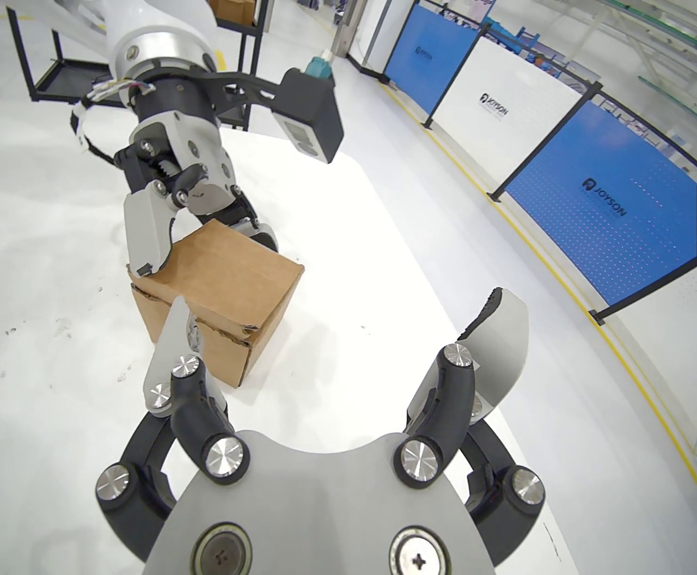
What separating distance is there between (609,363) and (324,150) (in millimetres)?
2571

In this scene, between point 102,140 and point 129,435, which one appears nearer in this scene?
point 129,435

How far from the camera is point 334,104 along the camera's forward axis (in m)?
0.17

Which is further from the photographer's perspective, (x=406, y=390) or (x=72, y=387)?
(x=406, y=390)

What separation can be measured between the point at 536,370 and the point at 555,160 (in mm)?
1920

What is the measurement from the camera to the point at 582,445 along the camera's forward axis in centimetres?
118.0

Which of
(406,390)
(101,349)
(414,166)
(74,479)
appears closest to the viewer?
(74,479)

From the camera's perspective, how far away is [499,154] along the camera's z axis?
2.48 m

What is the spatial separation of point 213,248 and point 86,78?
4.321 ft

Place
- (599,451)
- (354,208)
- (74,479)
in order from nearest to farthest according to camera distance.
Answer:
(74,479) → (354,208) → (599,451)

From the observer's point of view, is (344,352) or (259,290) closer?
(259,290)

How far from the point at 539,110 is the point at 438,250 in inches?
71.17

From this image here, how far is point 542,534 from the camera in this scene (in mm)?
222

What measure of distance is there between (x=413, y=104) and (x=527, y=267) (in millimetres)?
2616

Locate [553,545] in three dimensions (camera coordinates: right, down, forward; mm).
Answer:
(217, 250, 218)

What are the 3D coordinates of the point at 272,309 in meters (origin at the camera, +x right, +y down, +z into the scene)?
(-0.037, 0.017, 0.164)

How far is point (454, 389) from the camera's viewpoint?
0.226ft

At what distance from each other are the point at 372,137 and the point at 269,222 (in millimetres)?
2534

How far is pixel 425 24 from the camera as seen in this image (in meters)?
2.78

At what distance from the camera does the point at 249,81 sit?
18.6cm

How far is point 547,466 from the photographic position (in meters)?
1.05

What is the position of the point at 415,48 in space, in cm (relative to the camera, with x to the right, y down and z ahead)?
(104.9, -285.7, 296.0)

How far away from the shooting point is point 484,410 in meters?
0.08
